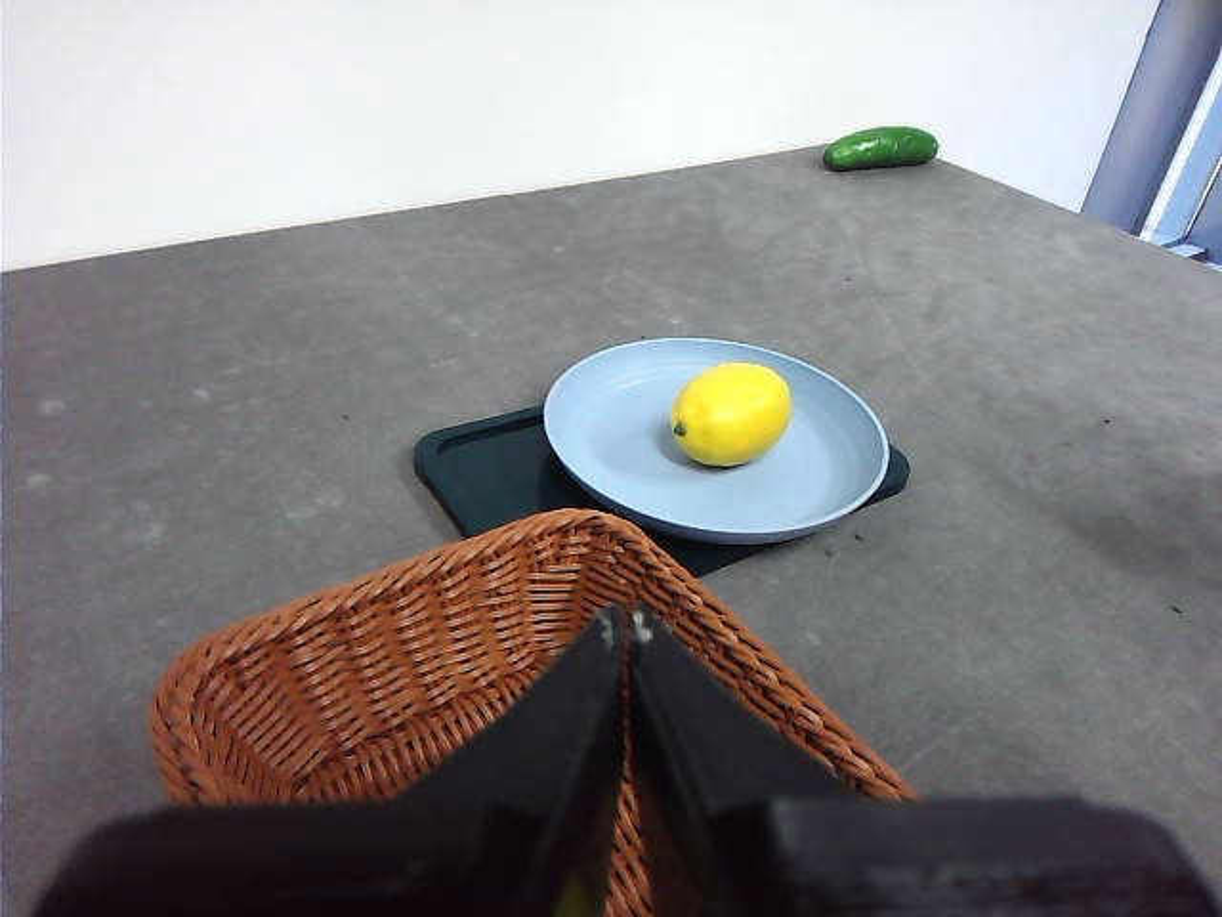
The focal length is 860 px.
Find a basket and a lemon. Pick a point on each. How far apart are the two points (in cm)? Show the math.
Basket: pixel (384, 669), depth: about 34.3 cm
Lemon: pixel (730, 413), depth: about 49.2 cm
Difference in the image plane: about 18.9 cm
Depth difference = 49.2 - 34.3 = 14.9 cm
Straight-line distance = sqrt(difference in the image plane^2 + depth difference^2) = sqrt(18.9^2 + 14.9^2) = 24.1 cm
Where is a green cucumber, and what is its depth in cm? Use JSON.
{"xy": [879, 146], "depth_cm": 99.3}
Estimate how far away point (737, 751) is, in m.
0.087
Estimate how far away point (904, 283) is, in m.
0.770
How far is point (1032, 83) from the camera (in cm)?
118.1
